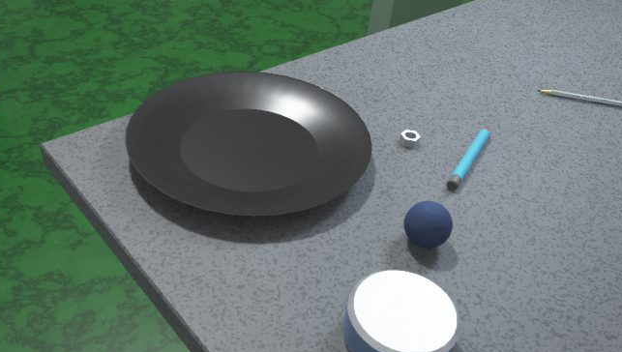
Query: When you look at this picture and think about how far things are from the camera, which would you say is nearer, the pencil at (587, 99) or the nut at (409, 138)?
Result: the nut
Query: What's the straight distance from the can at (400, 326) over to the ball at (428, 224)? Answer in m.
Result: Close to 0.117 m.
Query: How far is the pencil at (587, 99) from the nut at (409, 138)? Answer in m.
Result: About 0.279 m, straight-line.
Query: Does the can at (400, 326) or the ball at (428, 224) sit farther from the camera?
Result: The ball is deeper.
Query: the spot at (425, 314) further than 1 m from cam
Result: no
